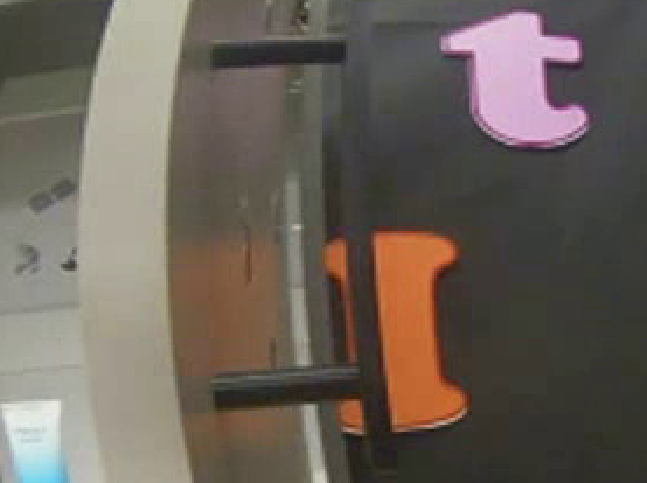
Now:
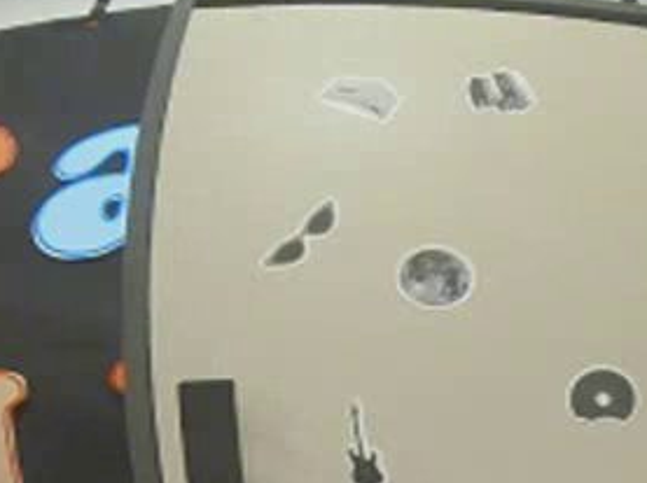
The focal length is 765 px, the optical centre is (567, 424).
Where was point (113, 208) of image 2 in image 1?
out of view
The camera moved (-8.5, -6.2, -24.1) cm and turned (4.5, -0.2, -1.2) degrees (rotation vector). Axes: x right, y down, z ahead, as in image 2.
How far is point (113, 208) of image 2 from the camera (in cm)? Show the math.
Same point in image 1: out of view, so can't triangulate
Depth ≈ 92.1 cm
